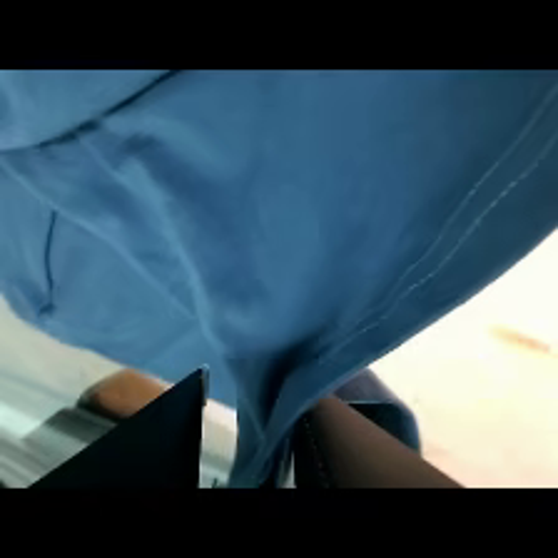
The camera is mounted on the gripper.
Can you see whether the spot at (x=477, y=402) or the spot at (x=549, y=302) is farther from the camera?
the spot at (x=477, y=402)
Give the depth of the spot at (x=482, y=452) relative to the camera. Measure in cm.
about 21.0 cm
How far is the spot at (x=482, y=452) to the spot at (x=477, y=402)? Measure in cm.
about 2.4 cm
